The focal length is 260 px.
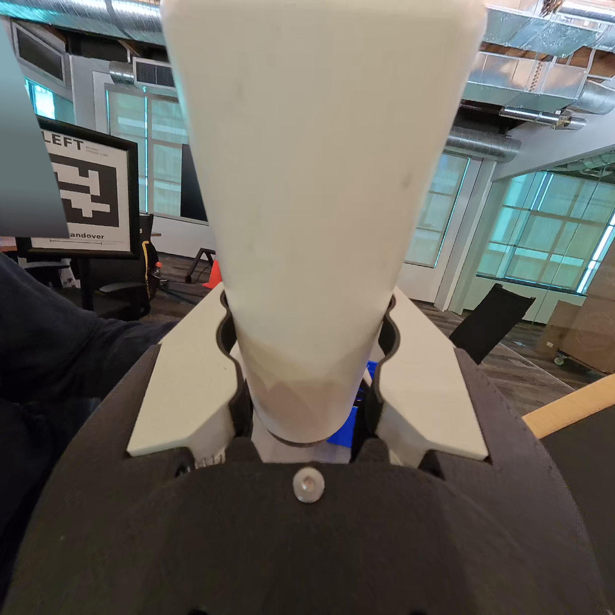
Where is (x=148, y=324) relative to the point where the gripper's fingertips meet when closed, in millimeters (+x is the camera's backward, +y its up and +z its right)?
(-258, -42, -253)

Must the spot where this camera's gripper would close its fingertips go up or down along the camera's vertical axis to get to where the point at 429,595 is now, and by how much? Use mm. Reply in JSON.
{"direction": "down", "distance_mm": 57}

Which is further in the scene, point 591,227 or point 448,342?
point 591,227

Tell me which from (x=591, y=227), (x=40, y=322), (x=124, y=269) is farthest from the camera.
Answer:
(x=591, y=227)

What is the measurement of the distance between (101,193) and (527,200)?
6355mm

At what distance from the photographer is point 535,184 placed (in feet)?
15.242

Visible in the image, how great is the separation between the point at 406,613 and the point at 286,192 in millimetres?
81

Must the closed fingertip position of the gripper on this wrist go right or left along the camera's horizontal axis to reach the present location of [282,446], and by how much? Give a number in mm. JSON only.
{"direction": "left", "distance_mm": 48}

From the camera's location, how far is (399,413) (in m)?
0.067

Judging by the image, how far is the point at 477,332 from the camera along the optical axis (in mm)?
1235

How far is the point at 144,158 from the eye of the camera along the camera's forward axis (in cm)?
488.8

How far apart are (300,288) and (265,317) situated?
0.020 metres

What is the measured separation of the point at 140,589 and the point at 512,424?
82mm

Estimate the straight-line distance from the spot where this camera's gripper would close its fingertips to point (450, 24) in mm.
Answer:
114

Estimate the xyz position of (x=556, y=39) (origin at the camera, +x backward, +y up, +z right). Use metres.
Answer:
(-2.039, 2.120, 1.966)

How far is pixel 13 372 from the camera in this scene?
32.3 centimetres

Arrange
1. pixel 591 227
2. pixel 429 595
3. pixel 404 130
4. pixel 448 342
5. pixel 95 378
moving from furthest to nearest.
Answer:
pixel 591 227 > pixel 95 378 > pixel 448 342 > pixel 404 130 > pixel 429 595

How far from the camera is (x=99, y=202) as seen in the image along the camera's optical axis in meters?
0.673

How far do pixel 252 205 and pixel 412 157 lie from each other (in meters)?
0.042

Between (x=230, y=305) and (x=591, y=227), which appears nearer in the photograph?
(x=230, y=305)

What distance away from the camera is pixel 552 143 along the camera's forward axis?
132.56 inches

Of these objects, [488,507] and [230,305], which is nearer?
[488,507]

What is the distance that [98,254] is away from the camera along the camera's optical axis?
709 mm

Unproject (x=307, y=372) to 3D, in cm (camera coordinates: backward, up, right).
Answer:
(-10.9, -2.7, 0.0)

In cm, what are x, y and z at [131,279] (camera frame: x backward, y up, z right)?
(-158.5, 17.0, -108.1)

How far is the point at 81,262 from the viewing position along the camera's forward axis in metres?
0.707

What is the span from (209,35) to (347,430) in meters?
0.539
